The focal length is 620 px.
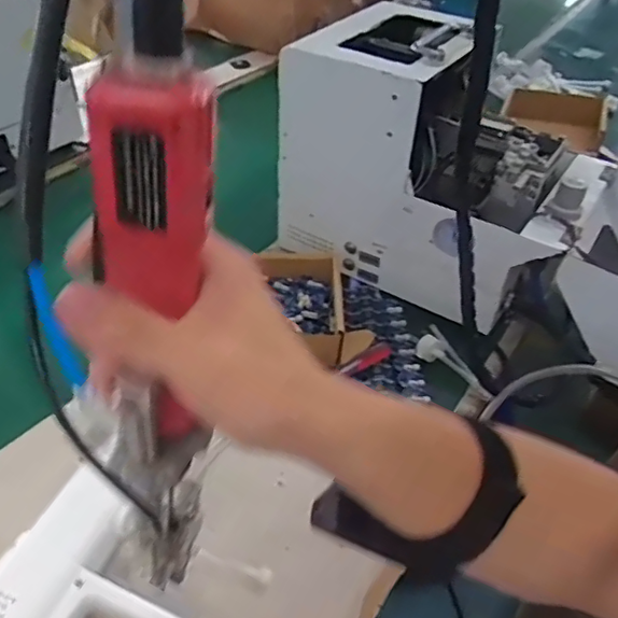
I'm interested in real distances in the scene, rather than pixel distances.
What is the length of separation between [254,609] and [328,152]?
1.535 feet

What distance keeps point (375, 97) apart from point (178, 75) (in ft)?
1.53

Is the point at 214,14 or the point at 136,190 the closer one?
the point at 136,190

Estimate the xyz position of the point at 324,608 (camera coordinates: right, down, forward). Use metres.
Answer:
(0.012, 0.235, 0.485)

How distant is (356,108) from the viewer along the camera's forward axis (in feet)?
2.11

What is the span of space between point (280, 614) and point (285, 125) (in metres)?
0.50

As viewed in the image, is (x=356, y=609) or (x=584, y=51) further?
(x=584, y=51)

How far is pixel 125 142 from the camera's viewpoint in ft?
0.65

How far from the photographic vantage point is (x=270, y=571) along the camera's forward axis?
1.632ft

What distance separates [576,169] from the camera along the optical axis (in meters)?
0.74

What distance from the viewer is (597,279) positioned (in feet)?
1.96

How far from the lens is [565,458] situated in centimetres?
35.1

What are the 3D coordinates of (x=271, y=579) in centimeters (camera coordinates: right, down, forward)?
(-3.0, 21.7, 49.4)

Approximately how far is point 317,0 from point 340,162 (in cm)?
77.3

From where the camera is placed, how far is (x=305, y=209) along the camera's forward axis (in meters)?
0.77

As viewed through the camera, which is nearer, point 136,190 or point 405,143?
point 136,190

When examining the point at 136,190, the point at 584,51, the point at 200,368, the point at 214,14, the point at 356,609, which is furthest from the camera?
the point at 584,51

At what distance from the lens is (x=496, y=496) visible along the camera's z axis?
30.3 cm

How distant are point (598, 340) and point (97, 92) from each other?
0.56m

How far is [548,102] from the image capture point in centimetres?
117.3

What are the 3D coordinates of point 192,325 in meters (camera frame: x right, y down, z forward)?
(-0.045, 0.006, 0.235)

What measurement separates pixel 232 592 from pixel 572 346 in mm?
506

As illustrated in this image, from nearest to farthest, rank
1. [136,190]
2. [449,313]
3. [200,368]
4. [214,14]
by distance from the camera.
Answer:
[136,190], [200,368], [449,313], [214,14]
